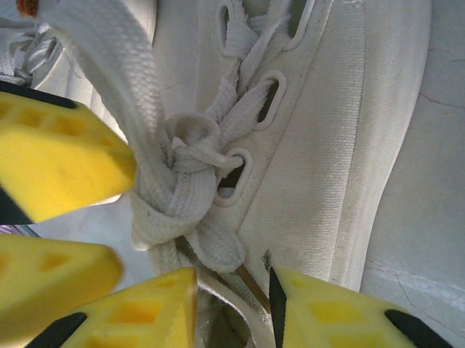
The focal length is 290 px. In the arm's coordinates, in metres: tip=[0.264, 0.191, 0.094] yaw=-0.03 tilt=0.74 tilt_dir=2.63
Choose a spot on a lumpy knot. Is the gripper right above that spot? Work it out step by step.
Lumpy knot: pixel (182, 156)
Going straight down, the gripper lands at: (251, 270)
Error right in the picture ≈ -0.021 m
Error up in the picture ≈ 0.040 m
Picture right, in the arm's axes = (cos(yaw), sin(yaw)) = (cos(-0.03), sin(-0.03)) = (1.000, -0.030)
Picture up, in the arm's axes = (-sin(yaw), cos(yaw)) = (0.030, 1.000)
Move = error right × picture right + error up × picture up = -0.021 × (1.000, -0.030) + 0.040 × (0.030, 1.000) = (-0.020, 0.041) m
Goal = tip + move = (0.264, 0.191) + (-0.020, 0.041) = (0.244, 0.232) m
Distance to move = √((-0.020)² + 0.041²) = 0.046 m
Lined up (within 0.02 m)? 0.046 ≥ 0.02, so no
